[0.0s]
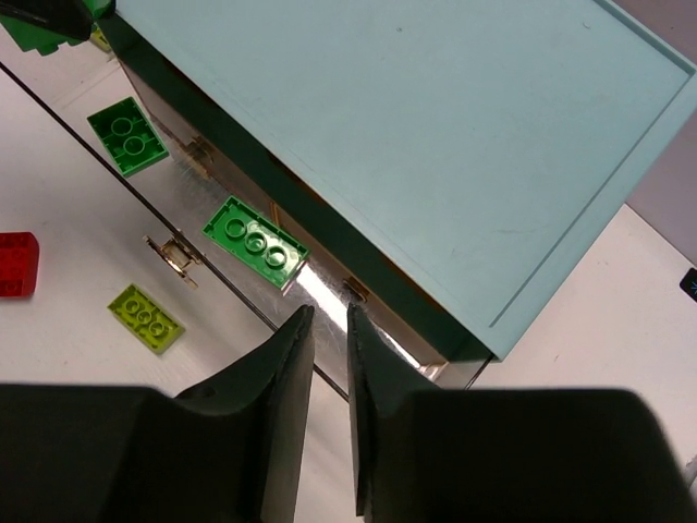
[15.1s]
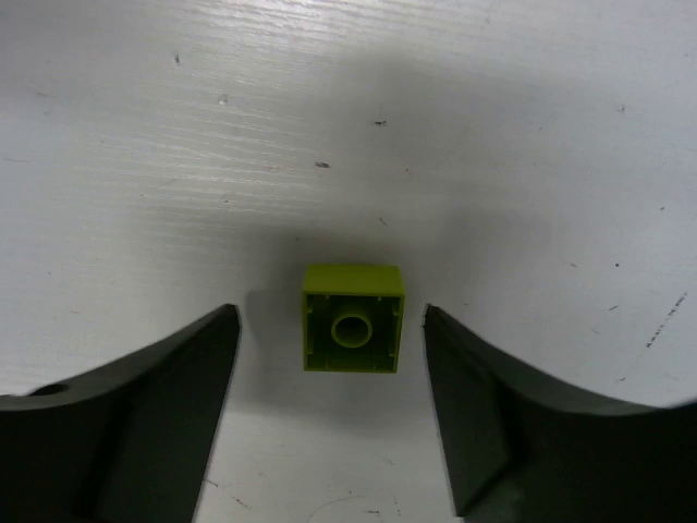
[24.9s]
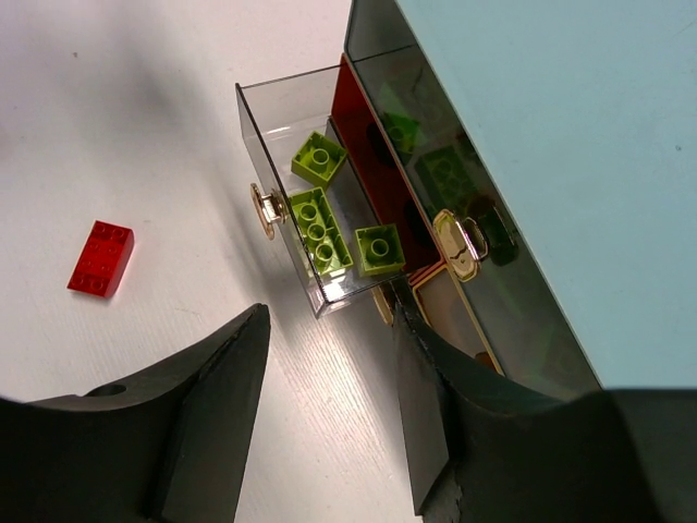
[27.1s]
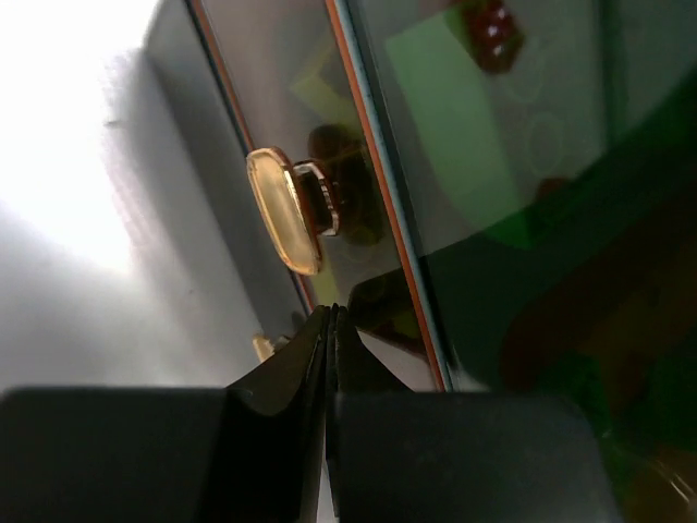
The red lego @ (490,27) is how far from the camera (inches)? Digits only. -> 2.4
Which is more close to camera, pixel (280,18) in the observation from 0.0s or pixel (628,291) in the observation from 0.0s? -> pixel (280,18) in the observation from 0.0s
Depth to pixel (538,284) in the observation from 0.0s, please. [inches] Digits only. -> 8.6
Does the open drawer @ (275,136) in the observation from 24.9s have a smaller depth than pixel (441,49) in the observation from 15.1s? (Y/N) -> N
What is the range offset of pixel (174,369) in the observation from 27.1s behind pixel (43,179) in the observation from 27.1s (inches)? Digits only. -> 1.6
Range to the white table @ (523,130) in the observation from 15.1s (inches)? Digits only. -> 5.1
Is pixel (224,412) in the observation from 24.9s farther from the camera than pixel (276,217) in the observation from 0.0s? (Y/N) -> N
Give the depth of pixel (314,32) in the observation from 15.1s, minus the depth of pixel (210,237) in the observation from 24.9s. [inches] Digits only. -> -11.1
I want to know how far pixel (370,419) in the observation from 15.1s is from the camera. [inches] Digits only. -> 7.3
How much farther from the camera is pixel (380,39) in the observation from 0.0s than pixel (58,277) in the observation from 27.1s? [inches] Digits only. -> 2.3
